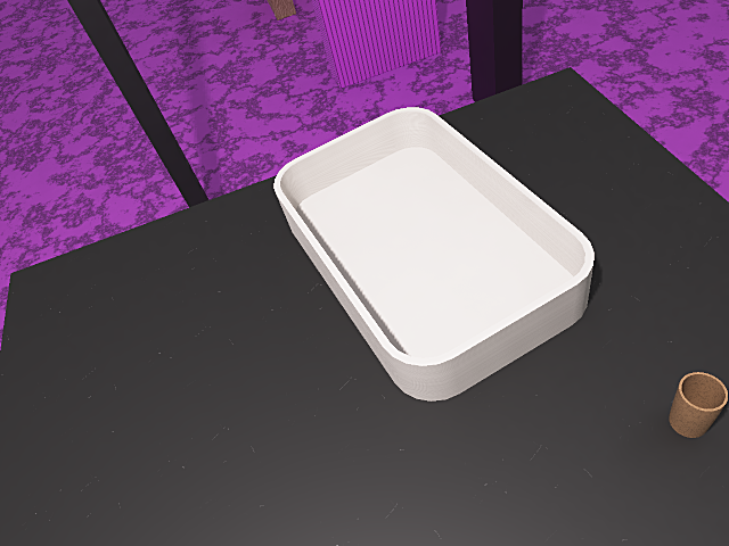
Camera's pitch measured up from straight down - 41°
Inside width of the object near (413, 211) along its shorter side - 23.4cm
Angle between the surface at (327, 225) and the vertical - 90°
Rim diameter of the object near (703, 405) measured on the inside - 3.4cm
